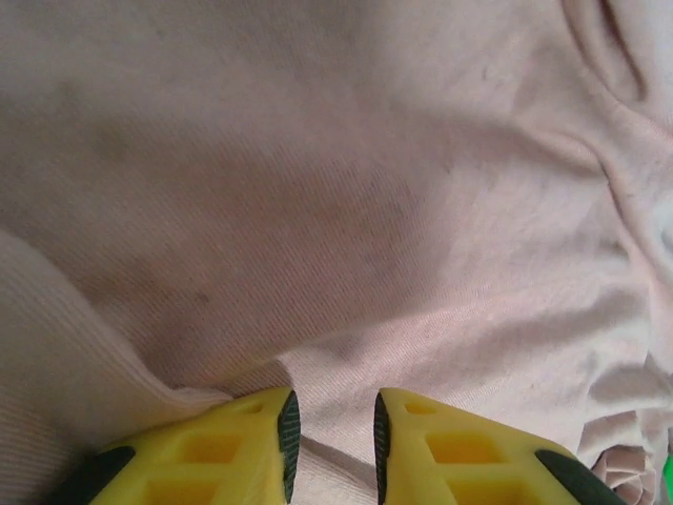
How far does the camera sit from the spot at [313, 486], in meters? 0.103 meters.
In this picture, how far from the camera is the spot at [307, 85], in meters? 0.085 meters.
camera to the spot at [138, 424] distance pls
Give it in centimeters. 6.9 centimeters.
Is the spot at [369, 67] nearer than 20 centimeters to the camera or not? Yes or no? Yes.
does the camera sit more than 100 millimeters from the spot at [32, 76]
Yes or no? No.
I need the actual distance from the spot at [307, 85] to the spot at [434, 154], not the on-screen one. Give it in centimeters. 4.0 centimeters.
